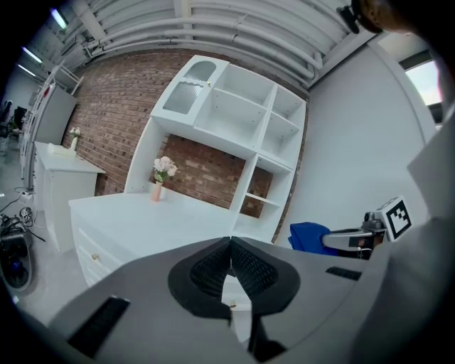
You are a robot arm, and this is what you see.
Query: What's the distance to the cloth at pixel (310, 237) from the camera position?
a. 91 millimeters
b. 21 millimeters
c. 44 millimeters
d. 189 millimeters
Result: d
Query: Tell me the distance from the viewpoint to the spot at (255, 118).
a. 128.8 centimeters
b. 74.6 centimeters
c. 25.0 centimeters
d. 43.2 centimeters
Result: b
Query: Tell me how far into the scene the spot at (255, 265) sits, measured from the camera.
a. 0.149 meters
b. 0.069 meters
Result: b
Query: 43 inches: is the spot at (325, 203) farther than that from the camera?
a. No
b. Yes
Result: a
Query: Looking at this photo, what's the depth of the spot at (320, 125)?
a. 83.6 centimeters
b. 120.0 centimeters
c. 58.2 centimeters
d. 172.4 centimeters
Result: a
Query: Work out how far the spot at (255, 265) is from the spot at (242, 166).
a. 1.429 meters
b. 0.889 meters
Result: b
